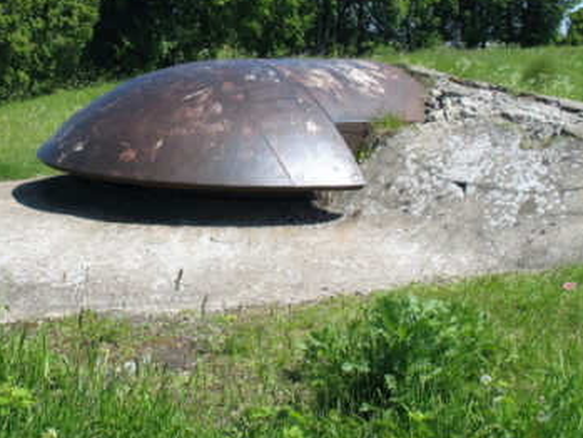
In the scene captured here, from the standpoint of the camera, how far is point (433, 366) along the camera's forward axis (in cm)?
305

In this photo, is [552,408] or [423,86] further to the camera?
[423,86]

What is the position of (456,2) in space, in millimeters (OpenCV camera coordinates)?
(8887, -11730, 48401)

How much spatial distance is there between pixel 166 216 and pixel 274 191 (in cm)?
76

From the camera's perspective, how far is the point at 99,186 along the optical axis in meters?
6.41

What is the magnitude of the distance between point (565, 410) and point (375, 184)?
3396mm

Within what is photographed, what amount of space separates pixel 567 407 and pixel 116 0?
88.6 ft

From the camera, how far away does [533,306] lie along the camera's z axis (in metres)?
4.42

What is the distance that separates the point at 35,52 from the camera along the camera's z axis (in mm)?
24999

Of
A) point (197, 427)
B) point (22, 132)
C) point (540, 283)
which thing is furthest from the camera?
point (22, 132)

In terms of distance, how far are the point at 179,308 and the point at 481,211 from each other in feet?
7.85

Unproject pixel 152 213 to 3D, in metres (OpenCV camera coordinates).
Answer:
(-0.92, -0.04, 5.74)

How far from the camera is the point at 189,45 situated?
99.8 ft

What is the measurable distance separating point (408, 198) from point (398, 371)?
10.0 feet

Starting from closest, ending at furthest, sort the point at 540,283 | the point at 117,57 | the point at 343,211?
the point at 540,283
the point at 343,211
the point at 117,57

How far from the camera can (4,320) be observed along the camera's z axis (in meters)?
4.02

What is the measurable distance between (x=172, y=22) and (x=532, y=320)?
85.7 feet

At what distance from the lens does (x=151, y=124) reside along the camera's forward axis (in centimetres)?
575

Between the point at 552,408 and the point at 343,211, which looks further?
the point at 343,211

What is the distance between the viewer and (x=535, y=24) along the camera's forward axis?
5166 centimetres

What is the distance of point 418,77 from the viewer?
24.3 ft

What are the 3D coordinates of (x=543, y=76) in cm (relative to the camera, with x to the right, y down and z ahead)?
(428, -245, 1544)

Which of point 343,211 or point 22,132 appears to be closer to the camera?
point 343,211
